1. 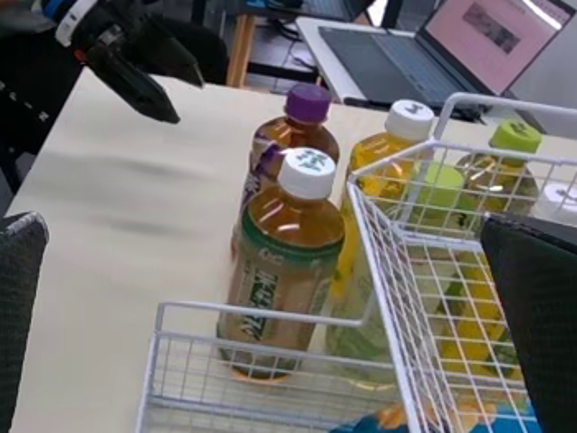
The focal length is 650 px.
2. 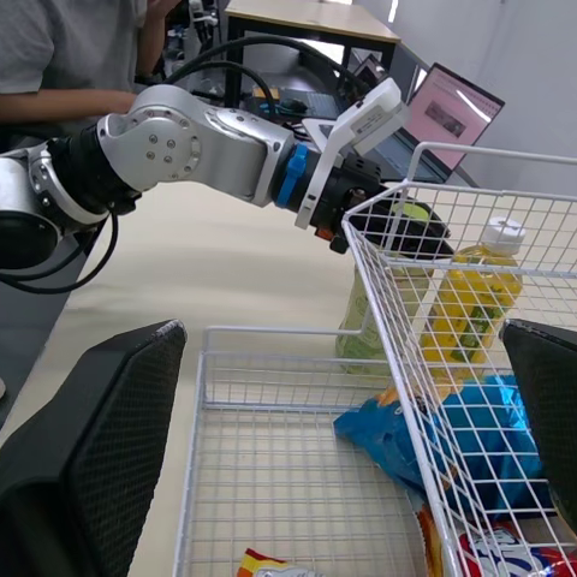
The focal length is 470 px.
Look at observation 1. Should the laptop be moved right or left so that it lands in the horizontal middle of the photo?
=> Left
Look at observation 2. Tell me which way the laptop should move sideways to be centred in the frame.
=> Left
